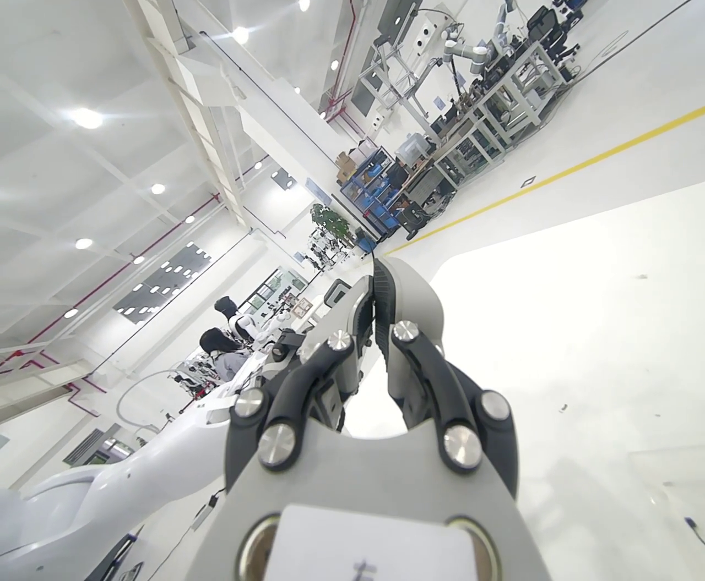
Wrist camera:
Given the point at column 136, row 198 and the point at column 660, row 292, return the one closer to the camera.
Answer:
point at column 660, row 292
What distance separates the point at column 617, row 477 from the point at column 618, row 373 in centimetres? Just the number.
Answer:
10
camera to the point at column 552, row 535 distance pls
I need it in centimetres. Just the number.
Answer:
22
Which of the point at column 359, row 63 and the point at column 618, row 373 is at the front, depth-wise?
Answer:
point at column 618, row 373
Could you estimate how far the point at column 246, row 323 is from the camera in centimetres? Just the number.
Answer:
262
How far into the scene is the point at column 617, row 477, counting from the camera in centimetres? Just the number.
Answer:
22
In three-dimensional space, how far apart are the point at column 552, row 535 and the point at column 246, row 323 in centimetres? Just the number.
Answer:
286
